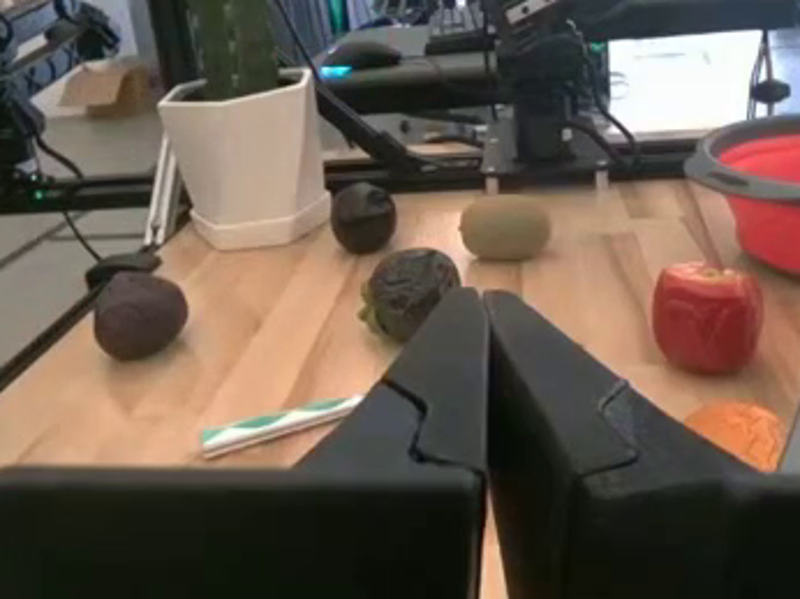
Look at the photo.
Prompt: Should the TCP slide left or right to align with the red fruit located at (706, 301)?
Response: Right

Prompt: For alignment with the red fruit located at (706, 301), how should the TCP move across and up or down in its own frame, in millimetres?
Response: 144 mm to the right and 143 mm down

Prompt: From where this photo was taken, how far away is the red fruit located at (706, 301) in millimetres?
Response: 405 mm

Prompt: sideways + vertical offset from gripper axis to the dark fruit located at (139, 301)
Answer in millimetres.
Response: 194 mm to the left and 184 mm down

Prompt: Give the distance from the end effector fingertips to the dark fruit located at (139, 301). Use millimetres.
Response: 430 mm

